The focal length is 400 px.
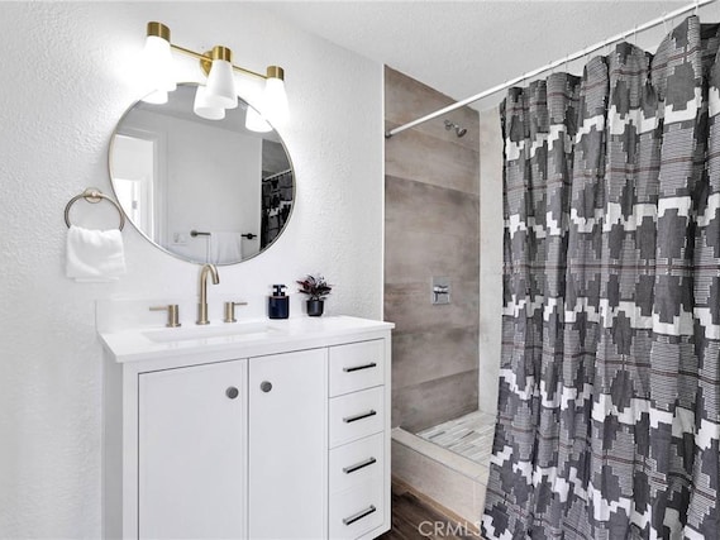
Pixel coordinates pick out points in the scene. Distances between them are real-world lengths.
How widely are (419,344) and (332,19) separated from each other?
1.81 meters

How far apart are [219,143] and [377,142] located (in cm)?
91

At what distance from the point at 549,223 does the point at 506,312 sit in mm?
428

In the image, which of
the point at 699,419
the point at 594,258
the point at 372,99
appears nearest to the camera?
the point at 699,419

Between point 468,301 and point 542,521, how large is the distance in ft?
4.67

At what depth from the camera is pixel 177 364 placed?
3.95 feet

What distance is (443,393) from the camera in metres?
2.59

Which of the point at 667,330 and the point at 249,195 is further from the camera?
the point at 249,195

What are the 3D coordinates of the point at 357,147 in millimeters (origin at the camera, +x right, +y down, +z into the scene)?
(-14, -667, 2174)

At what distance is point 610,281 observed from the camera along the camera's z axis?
1.38 metres

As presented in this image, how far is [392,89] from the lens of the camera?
7.65 feet

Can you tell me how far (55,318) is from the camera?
1.35 metres

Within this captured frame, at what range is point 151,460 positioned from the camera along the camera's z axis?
1.16 m

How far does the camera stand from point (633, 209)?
1.36 metres

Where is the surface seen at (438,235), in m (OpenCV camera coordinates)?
(0.50, -0.22, 2.56)

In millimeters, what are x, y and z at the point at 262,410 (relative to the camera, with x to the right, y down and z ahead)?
(-329, 474, 1353)

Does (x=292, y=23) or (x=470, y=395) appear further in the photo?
(x=470, y=395)

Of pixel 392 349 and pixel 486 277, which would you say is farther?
pixel 486 277

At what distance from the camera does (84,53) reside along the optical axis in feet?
4.62

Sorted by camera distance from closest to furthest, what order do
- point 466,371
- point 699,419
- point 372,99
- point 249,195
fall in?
1. point 699,419
2. point 249,195
3. point 372,99
4. point 466,371

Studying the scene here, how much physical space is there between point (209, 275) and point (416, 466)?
4.58ft

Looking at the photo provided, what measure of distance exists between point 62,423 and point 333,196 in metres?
1.44

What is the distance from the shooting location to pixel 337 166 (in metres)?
2.09
